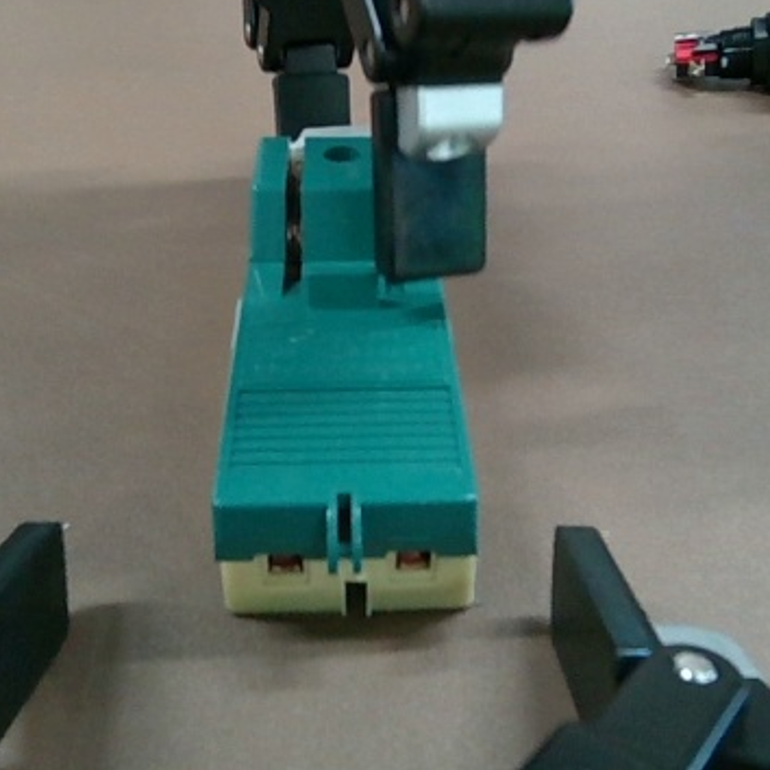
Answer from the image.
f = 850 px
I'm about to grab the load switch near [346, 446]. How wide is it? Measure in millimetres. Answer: 42
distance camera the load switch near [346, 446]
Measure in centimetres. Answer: 14.3
